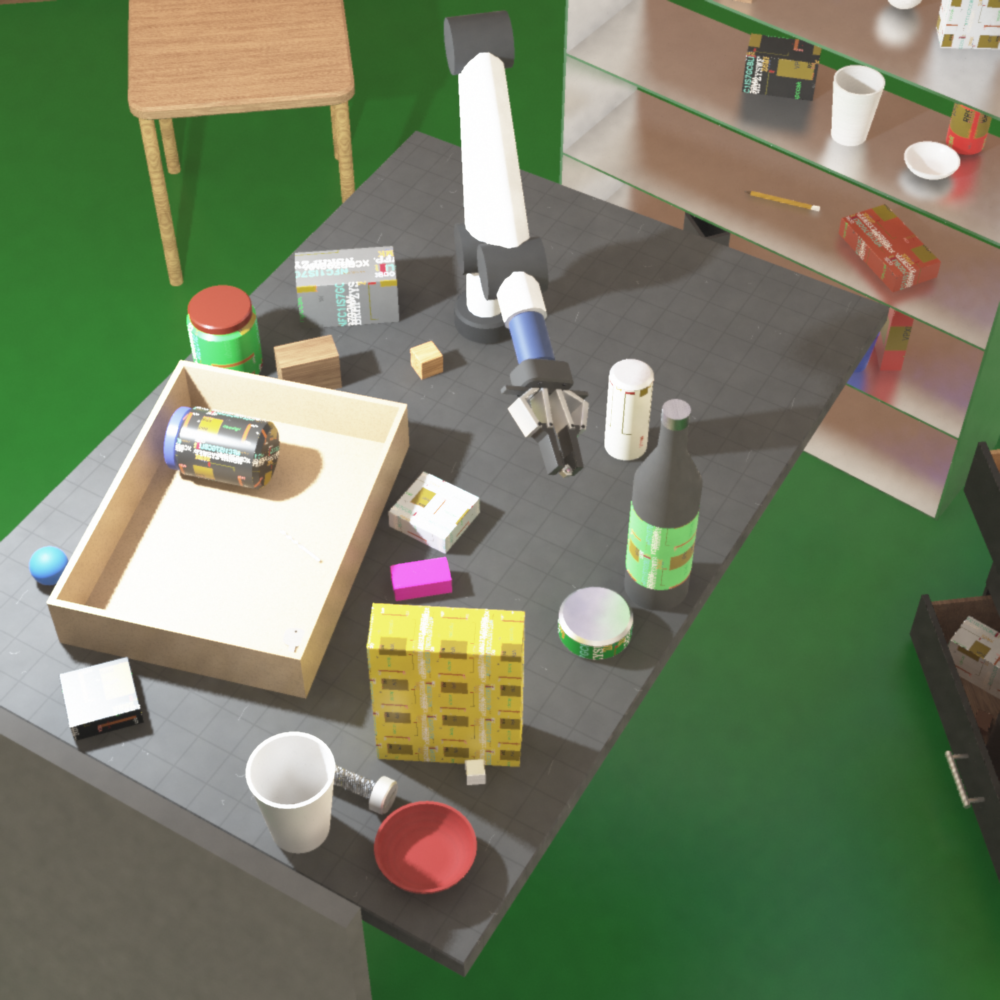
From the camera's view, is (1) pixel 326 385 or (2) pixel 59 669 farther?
(1) pixel 326 385

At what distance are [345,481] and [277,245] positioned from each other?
171.9 cm

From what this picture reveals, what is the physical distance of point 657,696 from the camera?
297.9 centimetres

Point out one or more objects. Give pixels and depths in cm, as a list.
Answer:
- can [628, 409]: 209.5 cm
- bottle [664, 516]: 188.6 cm

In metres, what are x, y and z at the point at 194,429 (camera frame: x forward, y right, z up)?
(2.087, -0.371, 0.086)

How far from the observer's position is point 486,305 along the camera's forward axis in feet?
7.464

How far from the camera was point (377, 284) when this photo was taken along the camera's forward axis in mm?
2280

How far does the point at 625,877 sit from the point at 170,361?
1.461 m

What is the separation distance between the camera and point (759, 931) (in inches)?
105.91

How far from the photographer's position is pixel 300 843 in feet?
5.856

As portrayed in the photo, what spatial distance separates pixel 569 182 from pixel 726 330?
1091 mm

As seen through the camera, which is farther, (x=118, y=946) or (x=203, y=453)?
(x=203, y=453)

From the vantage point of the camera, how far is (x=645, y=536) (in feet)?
6.311

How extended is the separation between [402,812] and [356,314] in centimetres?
77.4

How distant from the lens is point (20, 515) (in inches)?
127.73

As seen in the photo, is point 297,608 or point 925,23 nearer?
point 297,608

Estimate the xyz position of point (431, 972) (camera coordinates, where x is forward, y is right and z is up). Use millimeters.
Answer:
(2644, -105, -727)

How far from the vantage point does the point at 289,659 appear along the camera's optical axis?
6.175ft
